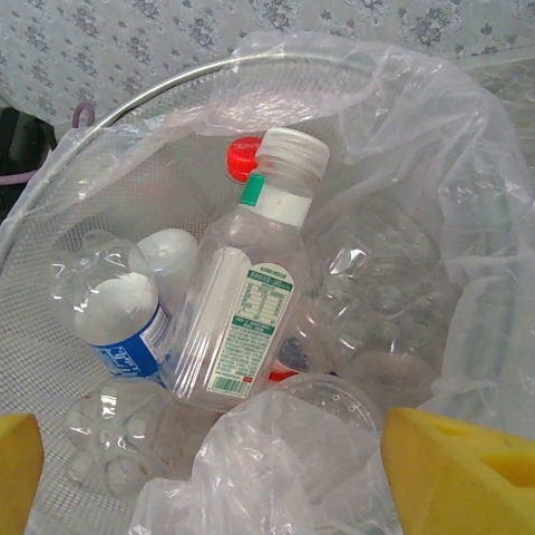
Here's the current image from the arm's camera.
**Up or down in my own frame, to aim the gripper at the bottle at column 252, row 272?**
down

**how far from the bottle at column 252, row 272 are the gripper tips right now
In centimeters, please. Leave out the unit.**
14.7

